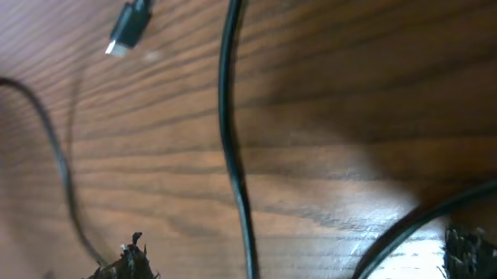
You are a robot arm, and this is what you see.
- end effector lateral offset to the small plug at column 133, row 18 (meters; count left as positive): 0.077
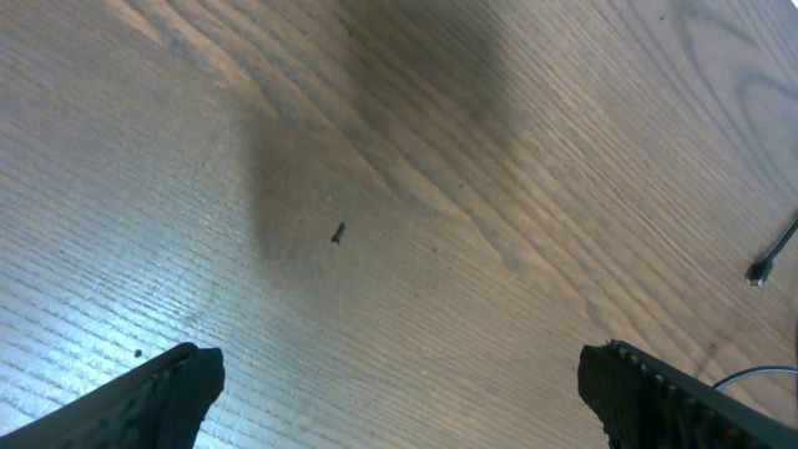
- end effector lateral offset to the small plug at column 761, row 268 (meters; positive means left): -0.317
